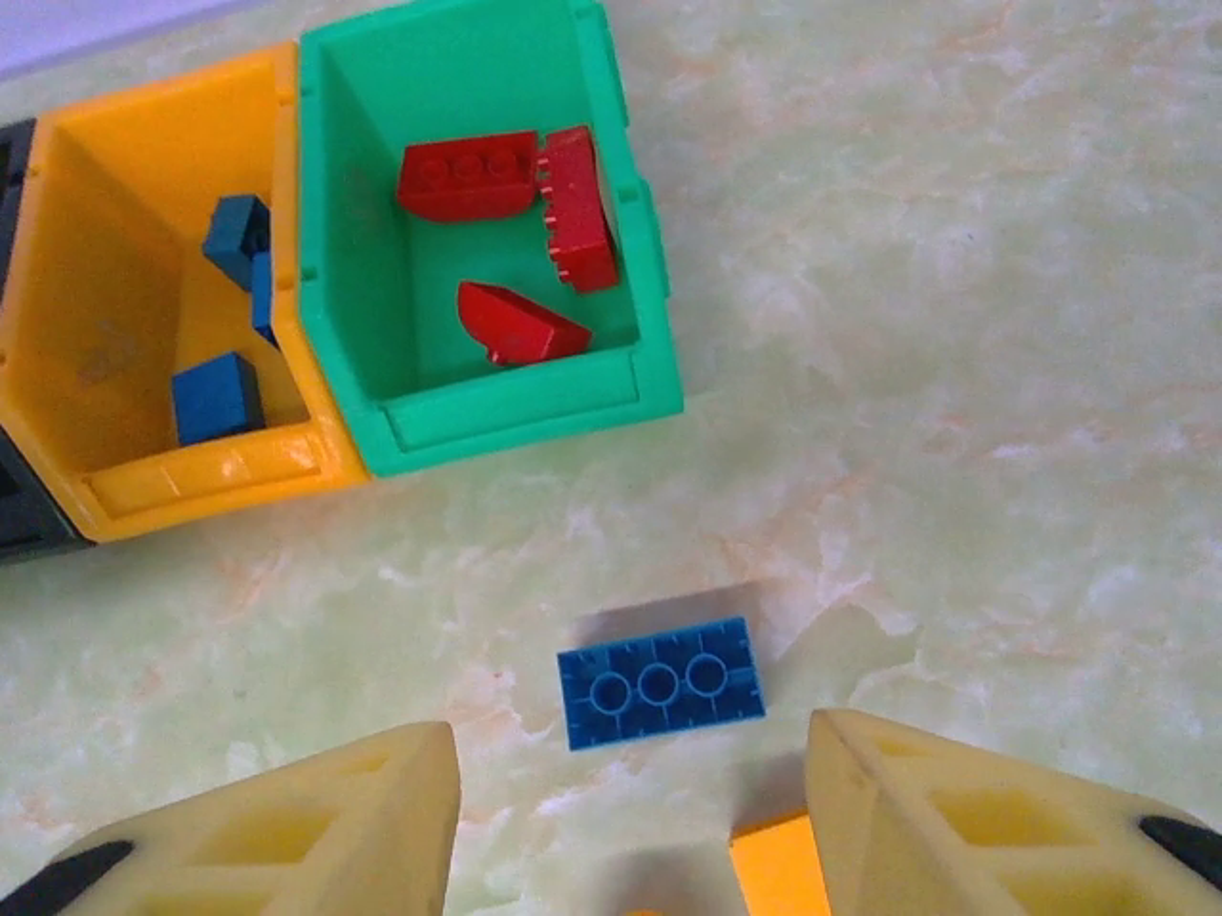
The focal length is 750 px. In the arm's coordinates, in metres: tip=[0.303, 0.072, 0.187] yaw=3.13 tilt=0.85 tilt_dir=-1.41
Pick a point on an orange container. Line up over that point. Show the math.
Orange container: pixel (117, 304)
Spot straight below the gripper: (731, 761)
Gap right in the picture ≈ -0.247 m
Gap up in the picture ≈ 0.188 m
Picture right, in the arm's axes = (cos(yaw), sin(yaw)) = (cos(3.13), sin(3.13)) = (-1.000, 0.012)
Picture up, in the arm's axes = (-sin(yaw), cos(yaw)) = (-0.012, -1.000)
Move = gap right * picture right + gap up * picture up = -0.247 * (-1.000, 0.012) + 0.188 * (-0.012, -1.000) = (0.245, -0.191) m
New position = tip + move = (0.303, 0.072) + (0.245, -0.191) = (0.548, -0.119) m
Length of the move = sqrt(0.245^2 + (-0.191)^2) = 0.311 m
Lined up already (within 0.02 m)? 0.311 >= 0.02, so no
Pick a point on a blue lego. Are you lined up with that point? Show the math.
Blue lego: pixel (680, 678)
Spot straight below the gripper: (731, 761)
Gap right in the picture ≈ -0.013 m
Gap up in the picture ≈ 0.026 m
Picture right, in the arm's axes = (cos(yaw), sin(yaw)) = (cos(3.13), sin(3.13)) = (-1.000, 0.012)
Picture up, in the arm's axes = (-sin(yaw), cos(yaw)) = (-0.012, -1.000)
Move = gap right * picture right + gap up * picture up = -0.013 * (-1.000, 0.012) + 0.026 * (-0.012, -1.000) = (0.013, -0.026) m
New position = tip + move = (0.303, 0.072) + (0.013, -0.026) = (0.316, 0.046) m
Length of the move = sqrt(0.013^2 + (-0.026)^2) = 0.029 m
Lined up (within 0.02 m)? 0.029 >= 0.02, so no
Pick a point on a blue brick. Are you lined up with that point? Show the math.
Blue brick: pixel (239, 233)
Spot straight below the gripper: (731, 761)
Gap right in the picture ≈ -0.197 m
Gap up in the picture ≈ 0.222 m
Picture right, in the arm's axes = (cos(yaw), sin(yaw)) = (cos(3.13), sin(3.13)) = (-1.000, 0.012)
Picture up, in the arm's axes = (-sin(yaw), cos(yaw)) = (-0.012, -1.000)
Move = gap right * picture right + gap up * picture up = -0.197 * (-1.000, 0.012) + 0.222 * (-0.012, -1.000) = (0.194, -0.224) m
New position = tip + move = (0.303, 0.072) + (0.194, -0.224) = (0.497, -0.152) m
Length of the move = sqrt(0.194^2 + (-0.224)^2) = 0.296 m
Lined up (within 0.02 m)? 0.296 >= 0.02, so no
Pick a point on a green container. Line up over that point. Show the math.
Green container: pixel (422, 71)
Spot straight below the gripper: (731, 761)
Gap right in the picture ≈ -0.103 m
Gap up in the picture ≈ 0.273 m
Picture right, in the arm's axes = (cos(yaw), sin(yaw)) = (cos(3.13), sin(3.13)) = (-1.000, 0.012)
Picture up, in the arm's axes = (-sin(yaw), cos(yaw)) = (-0.012, -1.000)
Move = gap right * picture right + gap up * picture up = -0.103 * (-1.000, 0.012) + 0.273 * (-0.012, -1.000) = (0.100, -0.274) m
New position = tip + move = (0.303, 0.072) + (0.100, -0.274) = (0.403, -0.202) m
Length of the move = sqrt(0.100^2 + (-0.274)^2) = 0.292 m
Lined up already (within 0.02 m)? 0.292 >= 0.02, so no
